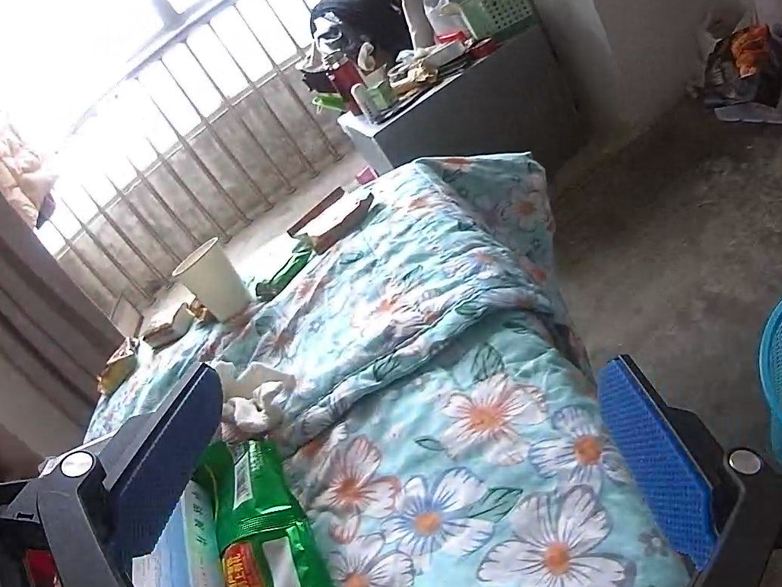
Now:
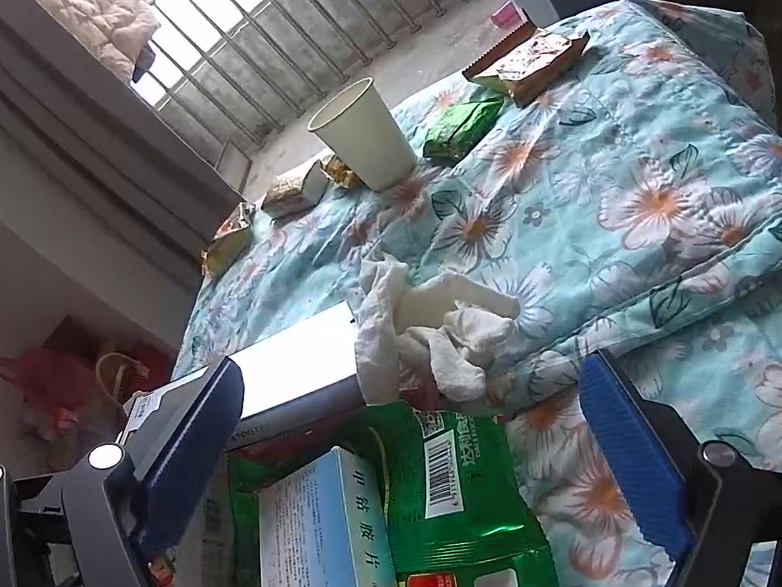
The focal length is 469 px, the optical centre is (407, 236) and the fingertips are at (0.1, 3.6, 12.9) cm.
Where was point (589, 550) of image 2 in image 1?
[341, 526]
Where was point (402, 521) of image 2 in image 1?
[223, 519]
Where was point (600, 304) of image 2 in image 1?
[343, 372]
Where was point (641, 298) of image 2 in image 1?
[368, 365]
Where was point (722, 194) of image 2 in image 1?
[430, 293]
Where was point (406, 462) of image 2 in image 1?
[226, 482]
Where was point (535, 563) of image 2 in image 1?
[300, 531]
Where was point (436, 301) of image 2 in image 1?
[249, 384]
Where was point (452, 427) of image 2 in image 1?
[247, 450]
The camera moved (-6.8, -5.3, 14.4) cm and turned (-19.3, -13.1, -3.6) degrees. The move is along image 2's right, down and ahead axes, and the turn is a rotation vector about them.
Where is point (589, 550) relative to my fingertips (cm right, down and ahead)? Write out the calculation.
In image 1: (341, 526)
Lens distortion: too large to triangulate
Depth ~ 16.5 cm
Right of the camera ~ 8.2 cm
Down from the camera ~ 14.1 cm
From the fingertips = (right, down, depth) - fingertips = (8.2, 14.1, 16.5) - (0.1, 3.6, 12.9) = (8.1, 10.5, 3.6) cm
Would the fingertips close on that exact spot? no
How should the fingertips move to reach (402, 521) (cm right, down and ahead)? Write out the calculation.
In image 1: (223, 519)
Lens distortion: too large to triangulate
Depth ~ 20.4 cm
Right of the camera ~ -0.3 cm
Down from the camera ~ 14.3 cm
From the fingertips = (right, down, depth) - fingertips = (-0.3, 14.3, 20.4) - (0.1, 3.6, 12.9) = (-0.4, 10.7, 7.5) cm
Would the fingertips close on that exact spot? no
